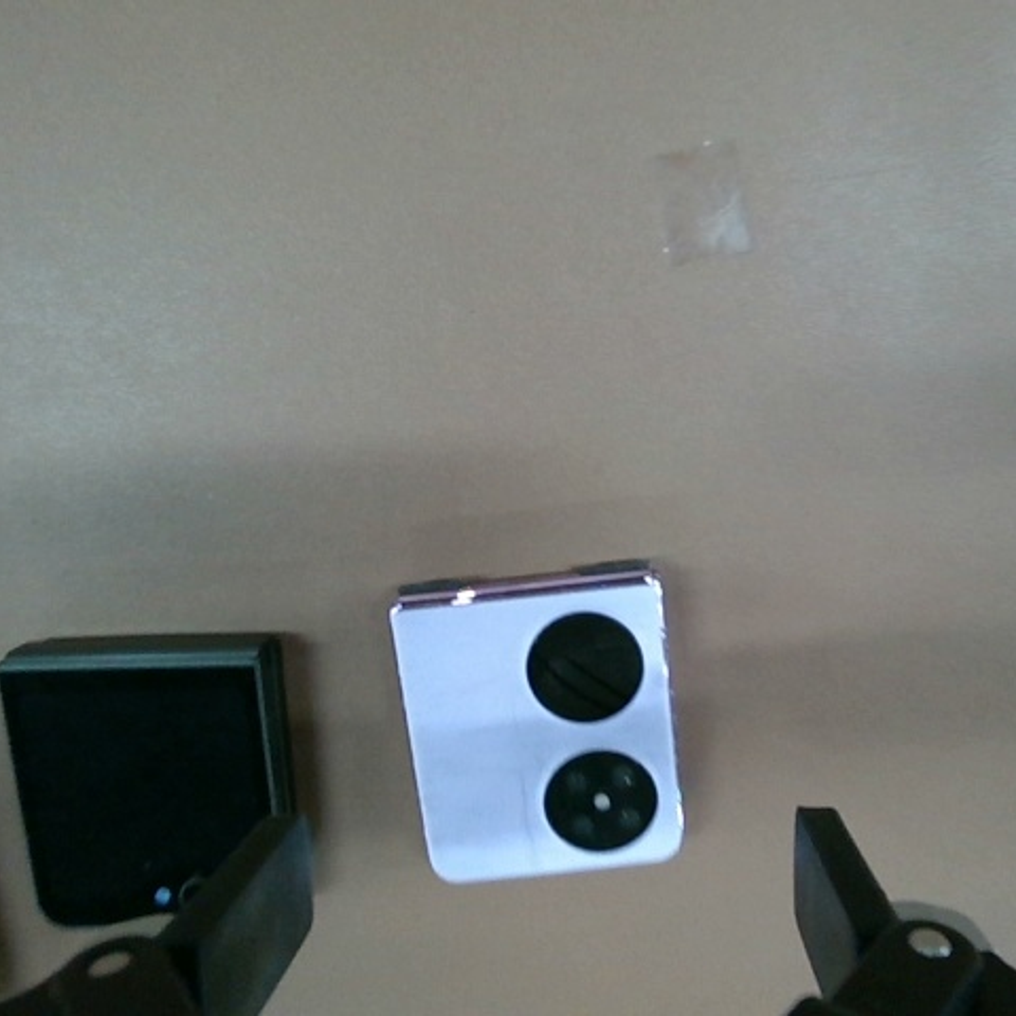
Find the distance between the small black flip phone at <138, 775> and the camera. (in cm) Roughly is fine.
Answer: 23 cm
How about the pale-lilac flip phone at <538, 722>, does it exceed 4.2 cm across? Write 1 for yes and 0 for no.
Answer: 1
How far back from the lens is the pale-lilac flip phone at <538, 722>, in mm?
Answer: 231 mm
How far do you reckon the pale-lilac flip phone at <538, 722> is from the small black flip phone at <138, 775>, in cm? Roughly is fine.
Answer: 11 cm
